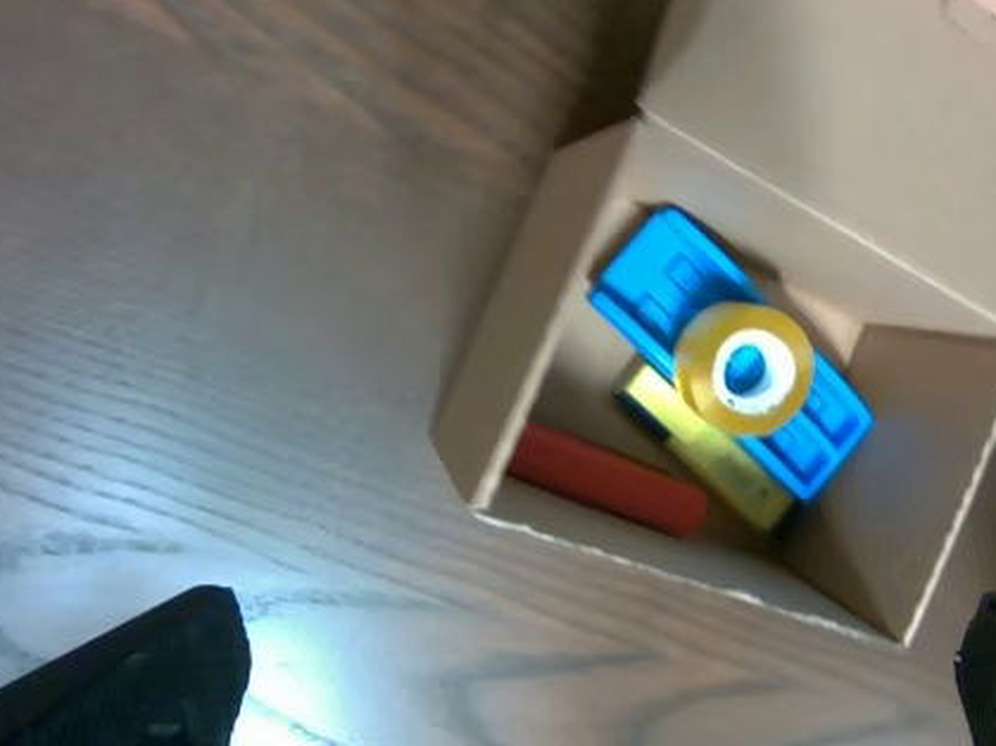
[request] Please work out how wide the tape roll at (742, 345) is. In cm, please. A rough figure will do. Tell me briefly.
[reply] 6 centimeters, roughly.
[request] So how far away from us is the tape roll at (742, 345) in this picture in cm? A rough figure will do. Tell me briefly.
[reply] Estimated at 32 centimeters.
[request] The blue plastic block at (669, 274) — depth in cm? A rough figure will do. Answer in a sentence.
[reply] It's 33 centimeters away.
